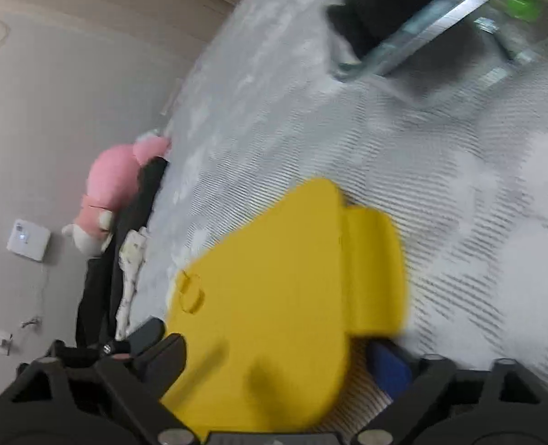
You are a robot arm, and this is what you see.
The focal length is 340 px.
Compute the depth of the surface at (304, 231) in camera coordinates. 17.1 cm.
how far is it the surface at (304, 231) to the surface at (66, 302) 125.4 cm.
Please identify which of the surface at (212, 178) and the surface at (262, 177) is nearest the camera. The surface at (262, 177).
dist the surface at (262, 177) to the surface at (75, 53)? 159.7 cm.
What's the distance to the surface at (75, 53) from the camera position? 131.0 cm.
